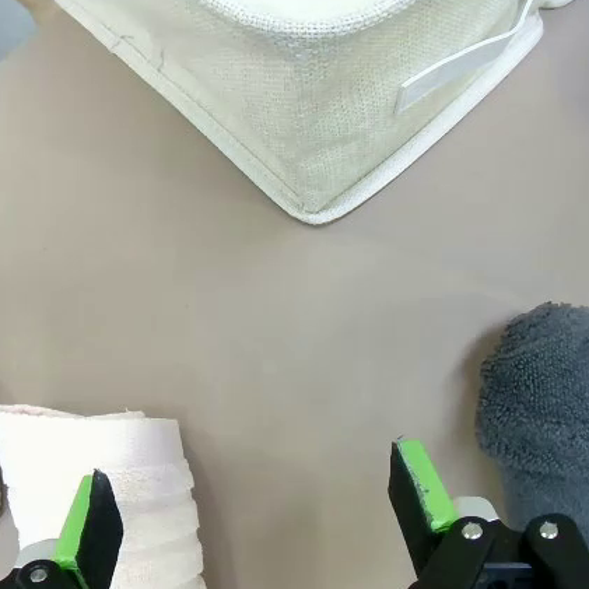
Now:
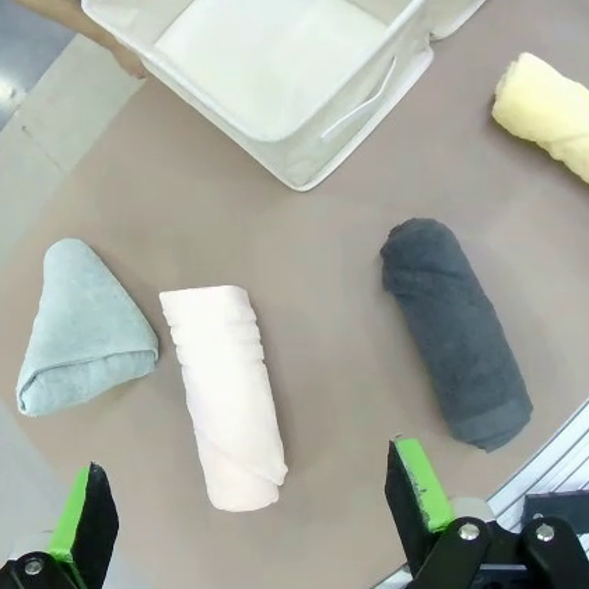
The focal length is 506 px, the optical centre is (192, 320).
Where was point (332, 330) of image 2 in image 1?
[346, 514]
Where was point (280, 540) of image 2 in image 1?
out of view
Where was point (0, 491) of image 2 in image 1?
out of view
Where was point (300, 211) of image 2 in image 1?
[305, 265]
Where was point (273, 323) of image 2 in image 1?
[226, 489]
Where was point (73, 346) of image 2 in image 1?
out of view
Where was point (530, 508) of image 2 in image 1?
out of view
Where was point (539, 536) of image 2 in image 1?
on the gripper
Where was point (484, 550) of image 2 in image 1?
on the gripper
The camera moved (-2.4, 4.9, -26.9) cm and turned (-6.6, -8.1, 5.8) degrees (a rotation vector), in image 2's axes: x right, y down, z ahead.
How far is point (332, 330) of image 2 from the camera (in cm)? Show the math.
Match in image 1: (346, 514)
Lens distortion: too large to triangulate
Estimated depth: about 48.9 cm
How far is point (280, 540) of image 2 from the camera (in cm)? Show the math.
Match in image 1: out of view, so can't triangulate
Estimated depth: about 51.2 cm
